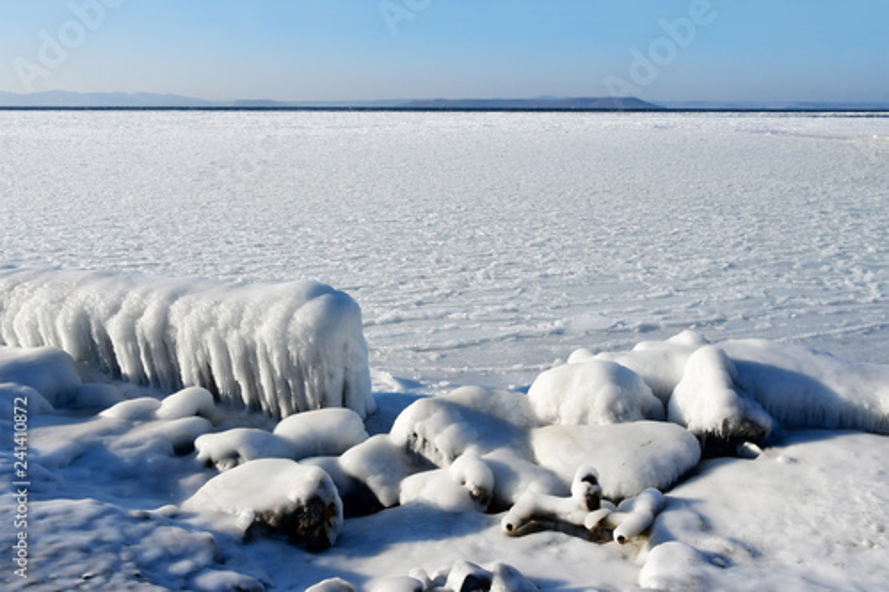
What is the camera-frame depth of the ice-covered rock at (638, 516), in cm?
299.8
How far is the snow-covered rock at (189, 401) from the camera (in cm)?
430.1
